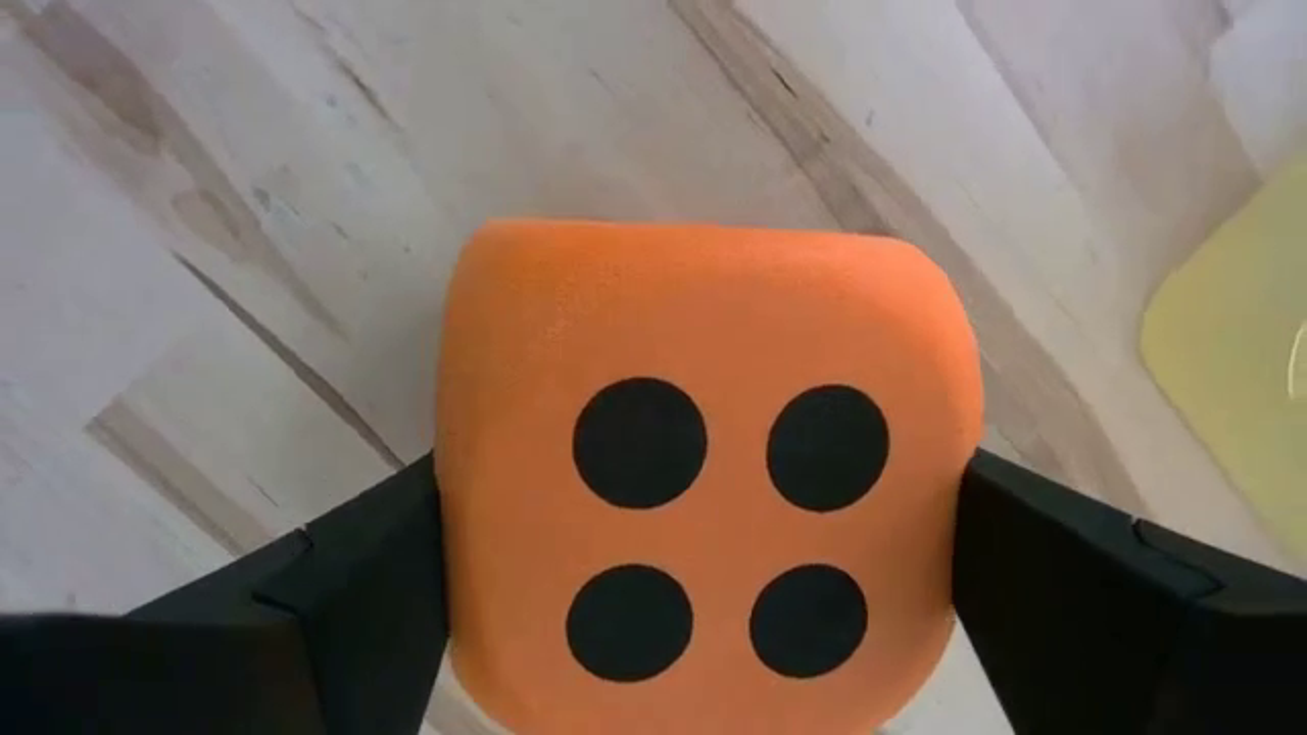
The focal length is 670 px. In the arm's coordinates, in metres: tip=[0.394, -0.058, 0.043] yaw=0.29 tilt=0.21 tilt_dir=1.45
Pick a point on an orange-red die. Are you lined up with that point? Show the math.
Orange-red die: at (709, 384)
Spot straight below the gripper: (714, 477)
Error right in the picture ≈ -0.004 m
Error up in the picture ≈ 0.020 m
Picture right, in the arm's axes = (cos(yaw), sin(yaw)) = (cos(0.29), sin(0.29)) = (0.958, 0.286)
Picture up, in the arm's axes = (-sin(yaw), cos(yaw)) = (-0.286, 0.958)
Move = error right × picture right + error up × picture up = -0.004 × (0.958, 0.286) + 0.020 × (-0.286, 0.958) = (-0.010, 0.018) m
Goal = tip + move = (0.394, -0.058) + (-0.010, 0.018) = (0.384, -0.040) m
Distance to move = √((-0.010)² + 0.018²) = 0.021 m
Lined up (within 0.02 m)? 0.021 ≥ 0.02, so no
